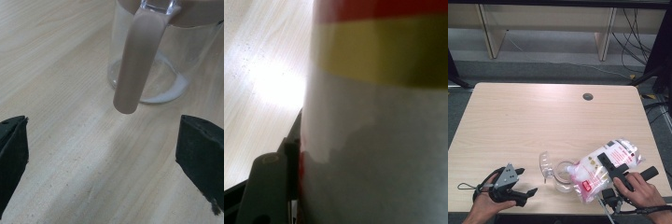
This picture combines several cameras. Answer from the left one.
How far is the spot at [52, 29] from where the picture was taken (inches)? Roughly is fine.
~10 in.
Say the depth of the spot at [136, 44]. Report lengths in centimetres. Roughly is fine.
~11 cm.
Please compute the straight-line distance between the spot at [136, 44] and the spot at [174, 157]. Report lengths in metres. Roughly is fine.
~0.09 m.
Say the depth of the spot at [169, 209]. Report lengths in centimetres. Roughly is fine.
~14 cm.
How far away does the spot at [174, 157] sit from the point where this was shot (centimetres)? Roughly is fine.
~16 cm.
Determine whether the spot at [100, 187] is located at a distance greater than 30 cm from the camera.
No.
